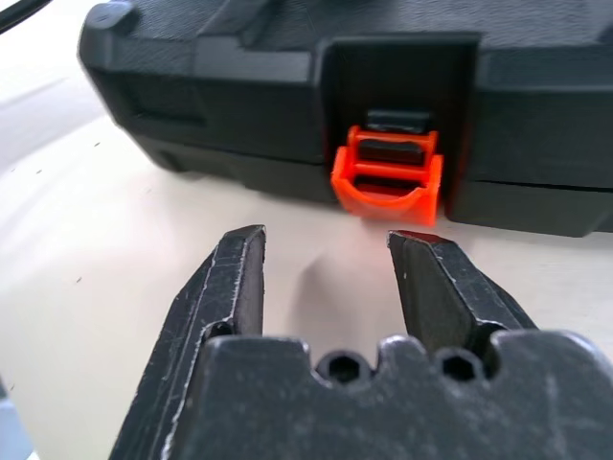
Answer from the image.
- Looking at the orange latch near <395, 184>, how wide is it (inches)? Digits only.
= 1.1
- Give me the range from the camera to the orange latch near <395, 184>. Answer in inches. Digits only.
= 4.4
